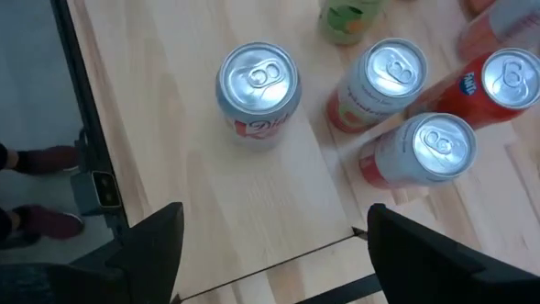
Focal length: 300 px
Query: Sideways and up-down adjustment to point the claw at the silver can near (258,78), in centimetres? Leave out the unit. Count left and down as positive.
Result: +0.5, -4.0
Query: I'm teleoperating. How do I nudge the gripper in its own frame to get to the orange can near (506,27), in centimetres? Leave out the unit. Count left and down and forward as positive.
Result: -26.0, -8.5, +24.7
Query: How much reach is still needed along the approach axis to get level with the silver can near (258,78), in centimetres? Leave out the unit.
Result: 12.9
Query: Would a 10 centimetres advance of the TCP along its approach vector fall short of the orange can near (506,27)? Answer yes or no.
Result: Yes
